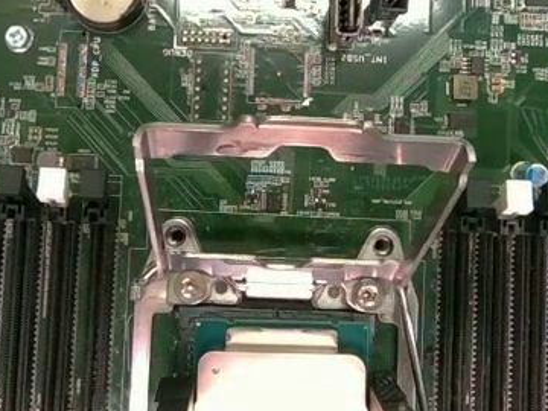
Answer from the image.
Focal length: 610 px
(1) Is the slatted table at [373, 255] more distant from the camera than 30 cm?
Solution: I can't tell, because I don't see any slatted table.
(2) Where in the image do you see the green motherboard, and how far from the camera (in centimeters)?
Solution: [218, 70], 16.3 cm
